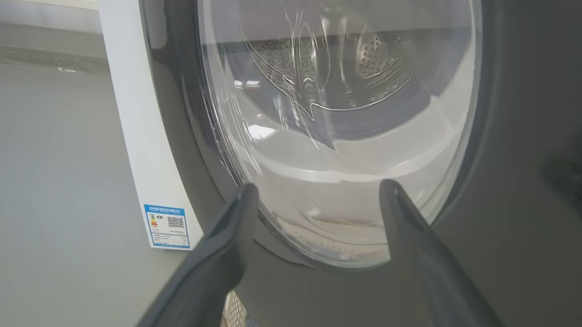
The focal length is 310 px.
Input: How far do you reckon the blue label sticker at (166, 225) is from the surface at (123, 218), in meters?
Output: 0.169 m
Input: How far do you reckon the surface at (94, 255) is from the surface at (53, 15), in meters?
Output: 1.064 m
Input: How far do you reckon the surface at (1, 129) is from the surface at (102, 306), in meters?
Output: 0.648 m
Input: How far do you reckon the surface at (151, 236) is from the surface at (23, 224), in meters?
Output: 0.269 m
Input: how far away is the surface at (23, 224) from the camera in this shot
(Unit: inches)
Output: 25.6 in
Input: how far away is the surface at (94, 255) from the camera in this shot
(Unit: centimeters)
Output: 61.2 cm
